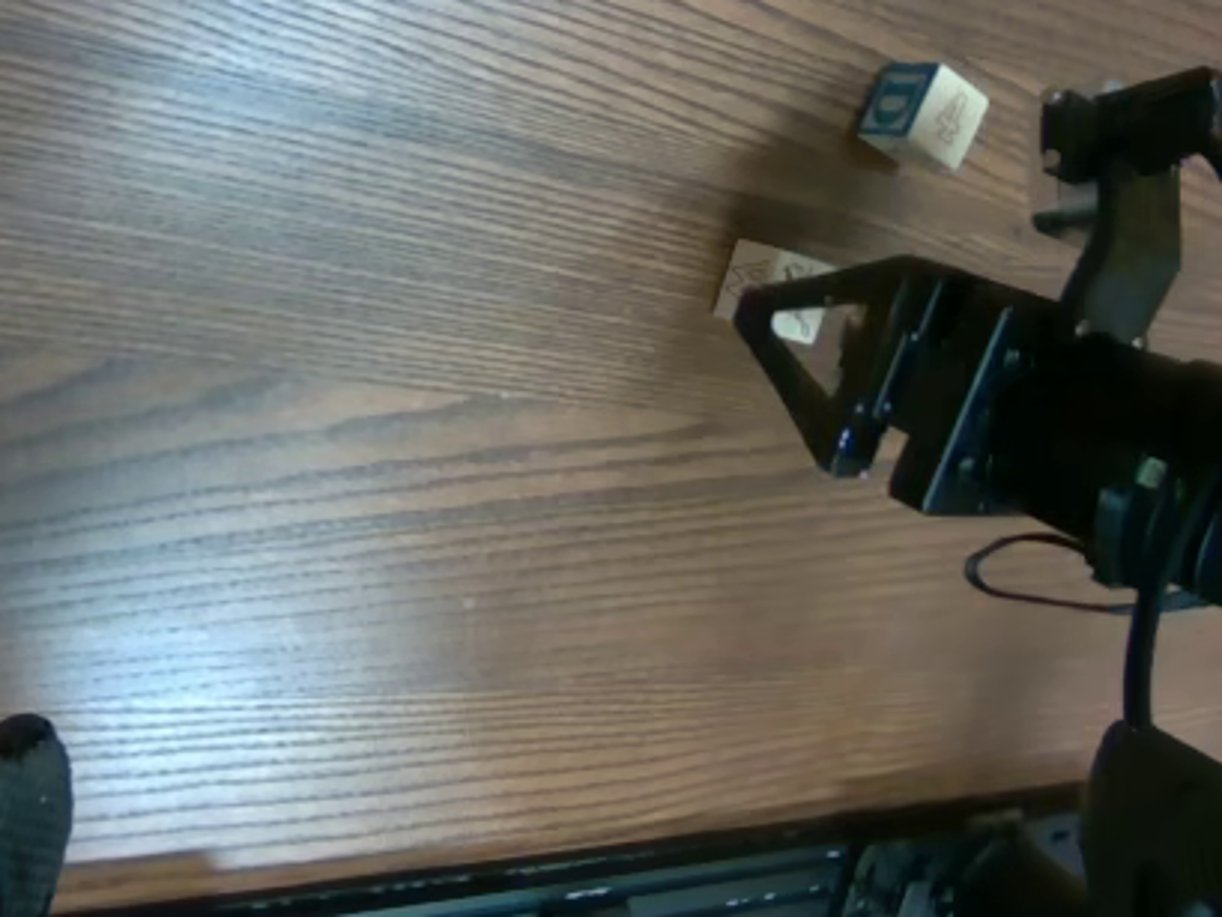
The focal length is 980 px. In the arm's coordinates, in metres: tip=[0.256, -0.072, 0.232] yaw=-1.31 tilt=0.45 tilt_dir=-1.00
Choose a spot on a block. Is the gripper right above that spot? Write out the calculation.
Block: at (927, 109)
Spot straight below the gripper: (232, 310)
Offset right in the picture ≈ 0.247 m
Offset up in the picture ≈ 0.064 m
Picture right, in the arm's axes = (cos(yaw), sin(yaw)) = (cos(-1.31), sin(-1.31)) = (0.258, -0.966)
Picture up, in the arm's axes = (-sin(yaw), cos(yaw)) = (0.966, 0.258)
Move = offset right · picture right + offset up · picture up = 0.247 · (0.258, -0.966) + 0.064 · (0.966, 0.258) = (0.126, -0.222) m
Goal = tip + move = (0.256, -0.072) + (0.126, -0.222) = (0.382, -0.294) m
Length of the move = √(0.126² + (-0.222)²) = 0.255 m
Lined up (within 0.02 m)? 0.255 ≥ 0.02, so no
